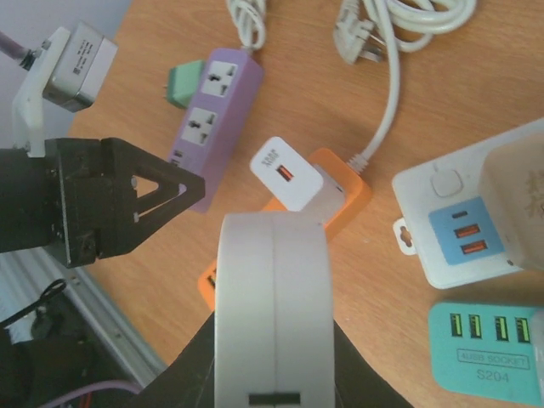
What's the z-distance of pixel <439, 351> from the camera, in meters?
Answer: about 0.192 meters
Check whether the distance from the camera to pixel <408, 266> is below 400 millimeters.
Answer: yes
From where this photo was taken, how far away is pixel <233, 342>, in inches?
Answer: about 2.0 inches
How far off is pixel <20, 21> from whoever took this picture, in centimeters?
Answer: about 43.5 centimeters
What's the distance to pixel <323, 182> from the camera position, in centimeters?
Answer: about 19.2 centimeters
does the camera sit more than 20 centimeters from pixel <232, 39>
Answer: yes
